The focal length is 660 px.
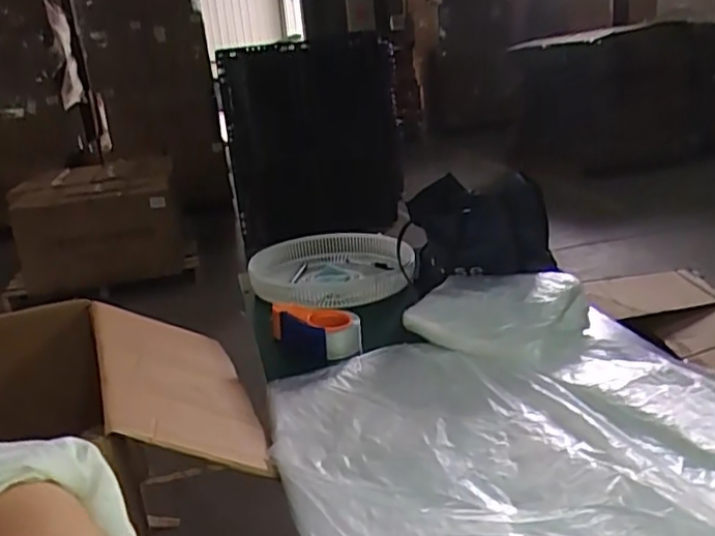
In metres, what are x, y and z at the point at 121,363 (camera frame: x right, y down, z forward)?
(-0.344, 0.140, 0.944)

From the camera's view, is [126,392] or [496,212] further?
[496,212]

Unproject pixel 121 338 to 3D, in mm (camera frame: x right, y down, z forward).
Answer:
(-378, 114, 1037)

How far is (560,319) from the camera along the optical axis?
3.460 feet

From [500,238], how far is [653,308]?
2.344 feet

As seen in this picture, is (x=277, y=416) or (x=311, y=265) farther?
(x=311, y=265)

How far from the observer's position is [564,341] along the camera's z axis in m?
1.051

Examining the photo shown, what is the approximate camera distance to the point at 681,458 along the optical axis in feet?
2.423

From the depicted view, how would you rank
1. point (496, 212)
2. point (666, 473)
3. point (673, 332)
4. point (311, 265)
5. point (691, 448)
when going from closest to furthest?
point (666, 473)
point (691, 448)
point (496, 212)
point (311, 265)
point (673, 332)

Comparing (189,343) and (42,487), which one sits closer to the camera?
(42,487)

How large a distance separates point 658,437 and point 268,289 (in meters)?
0.783

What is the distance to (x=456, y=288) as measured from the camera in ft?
3.694

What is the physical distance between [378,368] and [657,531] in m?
0.475

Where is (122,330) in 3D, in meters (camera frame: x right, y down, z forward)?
(-0.384, 0.103, 1.059)

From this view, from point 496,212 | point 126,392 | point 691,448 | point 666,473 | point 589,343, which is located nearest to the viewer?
point 666,473

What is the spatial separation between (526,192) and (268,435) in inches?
26.41

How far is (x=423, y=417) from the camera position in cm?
87.5

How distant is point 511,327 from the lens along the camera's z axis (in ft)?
3.400

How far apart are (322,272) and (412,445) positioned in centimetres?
68.9

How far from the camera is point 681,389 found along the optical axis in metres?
0.880

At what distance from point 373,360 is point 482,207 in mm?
377

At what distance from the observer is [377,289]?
126.5 centimetres

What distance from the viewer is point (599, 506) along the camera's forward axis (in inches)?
26.20
